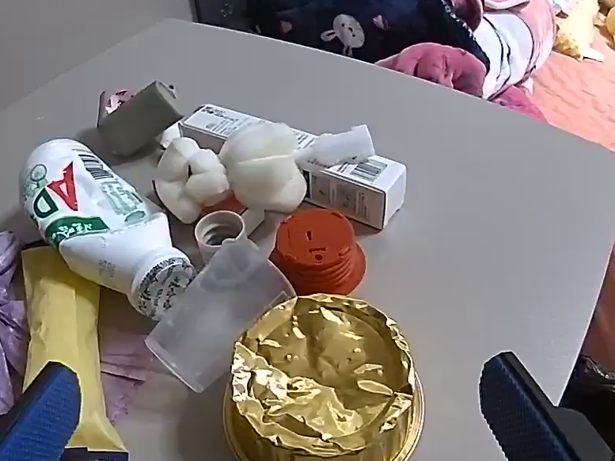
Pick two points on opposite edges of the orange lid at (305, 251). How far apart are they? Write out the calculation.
Physical size ≈ 4.1 cm
Endpoints: (272, 251), (363, 251)
Size in the image = 363 - 272 = 91 px
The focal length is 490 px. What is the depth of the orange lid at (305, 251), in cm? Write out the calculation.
Distance from the camera = focal length × physical size / size in the image = 490 × 4.1 / 91 = 22.1 cm
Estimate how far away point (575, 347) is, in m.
0.192
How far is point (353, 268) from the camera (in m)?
0.215
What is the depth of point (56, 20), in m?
0.420
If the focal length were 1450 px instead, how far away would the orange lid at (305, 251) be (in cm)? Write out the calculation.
Distance from the camera = focal length × physical size / size in the image = 1450 × 4.1 / 91 = 65.3 cm
